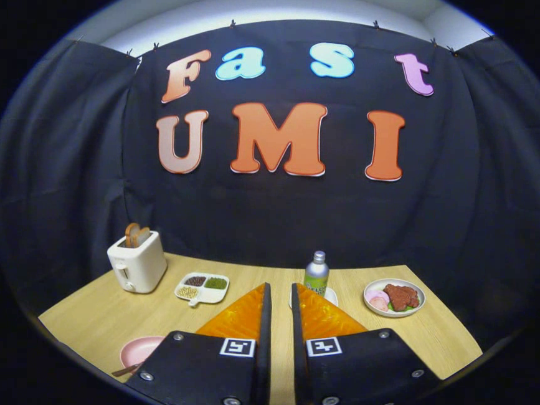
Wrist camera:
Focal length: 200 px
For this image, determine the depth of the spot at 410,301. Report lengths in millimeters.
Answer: Close to 410 mm.
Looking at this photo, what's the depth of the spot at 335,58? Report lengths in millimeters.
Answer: Roughly 559 mm from the viewpoint.
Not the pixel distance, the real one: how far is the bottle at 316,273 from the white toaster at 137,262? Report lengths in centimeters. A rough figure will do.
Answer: It comes to 49 cm.
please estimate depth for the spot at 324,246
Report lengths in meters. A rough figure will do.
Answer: Approximately 0.78 m.
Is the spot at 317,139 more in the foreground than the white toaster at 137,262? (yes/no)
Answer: No
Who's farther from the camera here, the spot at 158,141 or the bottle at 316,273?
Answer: The spot at 158,141, it's more distant.
